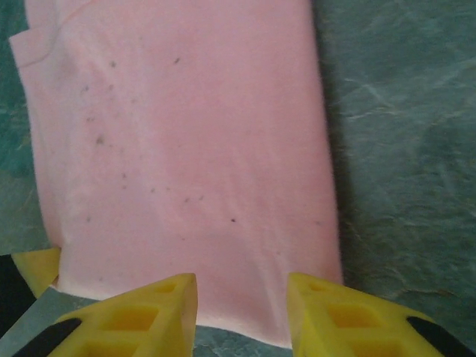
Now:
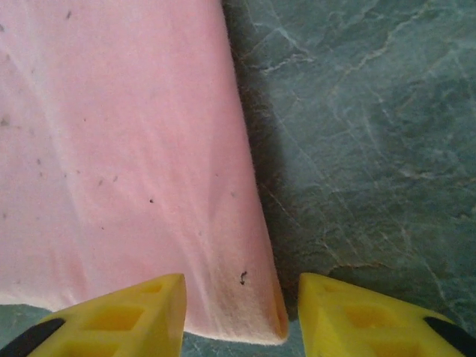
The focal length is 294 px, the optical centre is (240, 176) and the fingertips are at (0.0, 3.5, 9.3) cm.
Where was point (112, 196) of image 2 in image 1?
[195, 213]
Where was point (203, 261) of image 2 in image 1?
[278, 277]
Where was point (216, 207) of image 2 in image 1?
[298, 232]
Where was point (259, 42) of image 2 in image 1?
[348, 94]
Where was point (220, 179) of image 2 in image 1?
[305, 209]
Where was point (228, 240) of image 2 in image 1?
[307, 261]
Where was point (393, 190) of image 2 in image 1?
[464, 229]
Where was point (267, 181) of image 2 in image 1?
[345, 210]
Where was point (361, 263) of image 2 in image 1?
[429, 290]
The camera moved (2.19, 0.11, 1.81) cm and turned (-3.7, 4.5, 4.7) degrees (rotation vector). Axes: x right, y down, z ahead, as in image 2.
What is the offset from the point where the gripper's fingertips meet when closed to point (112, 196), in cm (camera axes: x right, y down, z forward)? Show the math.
Match in image 1: (195, 213)
Lens distortion: small
With the camera's turn undone = (195, 213) rotated by (3.7, -4.5, -4.7) degrees = (174, 199)
Parallax in x = 174 − 112 = 62 px
Pixels from centre = 174 − 240 = -66 px
Depth = (focal length × move right − pixels from centre × move ahead) ÷ parallax = (294 × 2.19 − (-66) × 1.81) ÷ 62 = (643.86 − (-119.46)) ÷ 62 = 763.32 ÷ 62 = 12.3 cm
Right of the camera = (x − centre x) × depth ÷ focal length = (112 − 240) × 12.3 ÷ 294 = -5.4 cm
Down from the camera = (y − centre y) × depth ÷ focal length = (196 − 176) × 12.3 ÷ 294 = 0.8 cm
Offset = (right, down, depth) − fingertips = (-5.4, 0.8, 12.3) − (0.0, 3.5, 9.3) = (-5.4, -2.7, 3.0) cm
Between the fingers? no
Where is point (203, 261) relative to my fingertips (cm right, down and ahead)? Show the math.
Match in image 1: (278, 277)
Lens distortion: small
With the camera's turn undone = (278, 277) rotated by (3.7, -4.5, -4.7) degrees = (261, 253)
Parallax in x = 261 − 203 = 58 px
Pixels from centre = 261 − 240 = 21 px
Depth = (focal length × move right − pixels from centre × move ahead) ÷ parallax = (294 × 2.19 − 21 × 1.81) ÷ 58 = (643.86 − 38.01) ÷ 58 = 605.85 ÷ 58 = 10.4 cm
Right of the camera = (x − centre x) × depth ÷ focal length = (203 − 240) × 10.4 ÷ 294 = -1.3 cm
Down from the camera = (y − centre y) × depth ÷ focal length = (261 − 176) × 10.4 ÷ 294 = 3.0 cm
Offset = (right, down, depth) − fingertips = (-1.3, 3.0, 10.4) − (0.0, 3.5, 9.3) = (-1.3, -0.5, 1.1) cm
Between the fingers? maybe
